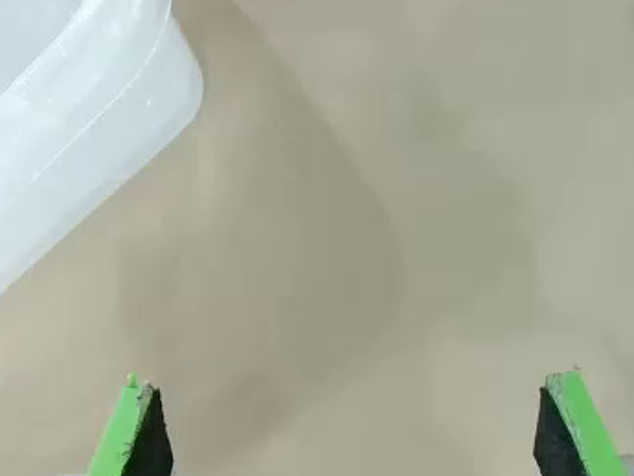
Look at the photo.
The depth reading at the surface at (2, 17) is 0.276 metres.
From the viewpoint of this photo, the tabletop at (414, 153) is 0.246 metres away.
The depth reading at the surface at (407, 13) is 0.251 metres.
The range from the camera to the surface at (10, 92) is 0.143 metres.
